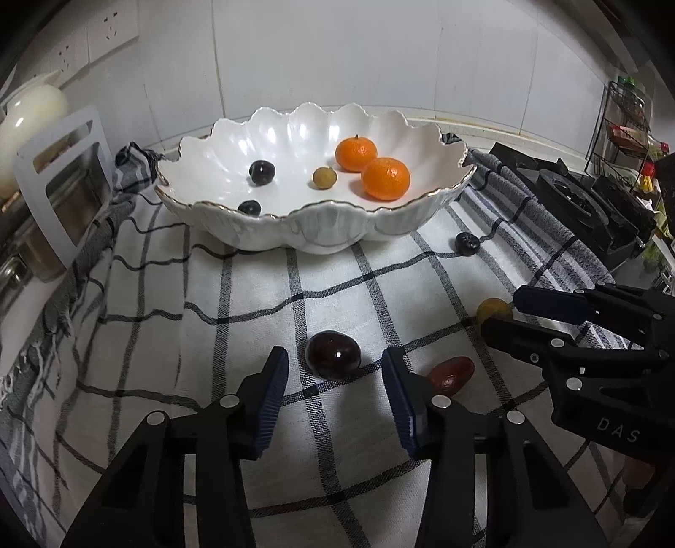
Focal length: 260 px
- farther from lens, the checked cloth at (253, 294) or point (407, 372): checked cloth at (253, 294)
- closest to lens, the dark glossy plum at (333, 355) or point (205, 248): dark glossy plum at (333, 355)
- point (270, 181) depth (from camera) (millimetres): 252
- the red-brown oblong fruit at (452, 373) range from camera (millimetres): 121
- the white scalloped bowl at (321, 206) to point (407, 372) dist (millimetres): 80
